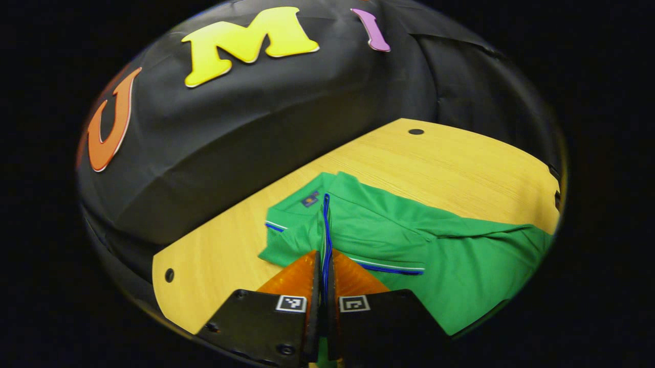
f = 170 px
Which of the two, the point at [206, 262] or the wooden table at [460, 158], is further from the camera? Tell me briefly. -> The more distant is the wooden table at [460, 158].
Say which is nearer to the lens: the point at [444, 224] or the point at [233, 184]. Tell me briefly. -> The point at [444, 224] is nearer.
Of the point at [287, 140] and the point at [225, 93], which one is farther from the camera? Tell me briefly. -> It's the point at [287, 140].
